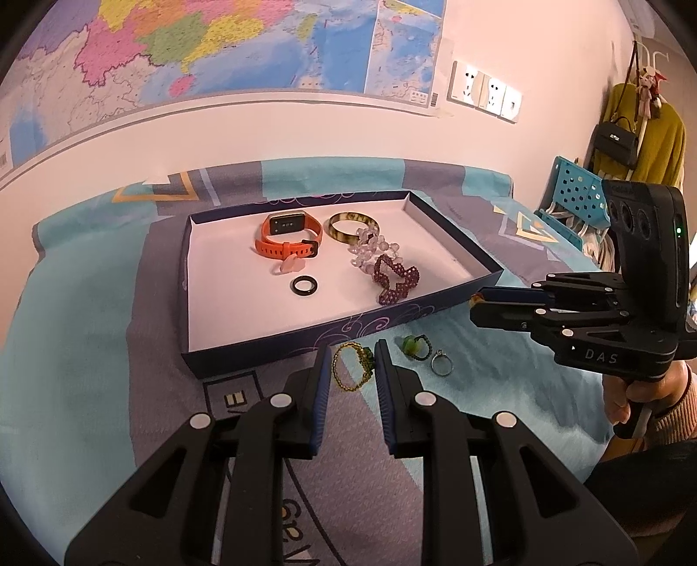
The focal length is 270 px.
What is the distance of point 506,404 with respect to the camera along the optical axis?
0.169 meters

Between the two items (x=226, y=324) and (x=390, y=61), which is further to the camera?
(x=390, y=61)

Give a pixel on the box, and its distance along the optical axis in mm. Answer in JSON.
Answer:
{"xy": [270, 344], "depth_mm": 162}

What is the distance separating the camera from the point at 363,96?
35.5cm

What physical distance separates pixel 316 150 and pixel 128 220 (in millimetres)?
316

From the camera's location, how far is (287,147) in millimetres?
366

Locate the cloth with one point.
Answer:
(87, 348)

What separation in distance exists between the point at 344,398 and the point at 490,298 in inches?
4.85

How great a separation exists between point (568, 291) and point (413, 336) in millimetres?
127

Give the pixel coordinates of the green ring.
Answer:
(412, 346)

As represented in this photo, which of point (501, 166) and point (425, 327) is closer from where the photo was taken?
point (425, 327)

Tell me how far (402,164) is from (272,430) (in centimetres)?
47.9

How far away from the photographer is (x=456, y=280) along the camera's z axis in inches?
10.85

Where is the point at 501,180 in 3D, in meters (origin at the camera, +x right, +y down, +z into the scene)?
(0.387, -0.260, 0.577)

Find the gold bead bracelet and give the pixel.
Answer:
(344, 370)

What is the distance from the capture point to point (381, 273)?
26.1cm

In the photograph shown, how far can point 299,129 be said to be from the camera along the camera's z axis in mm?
356

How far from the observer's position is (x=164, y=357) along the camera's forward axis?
159 millimetres

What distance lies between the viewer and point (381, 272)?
266mm

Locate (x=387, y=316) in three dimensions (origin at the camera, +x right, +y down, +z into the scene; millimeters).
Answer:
(27, 27, 199)

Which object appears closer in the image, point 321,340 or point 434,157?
point 321,340
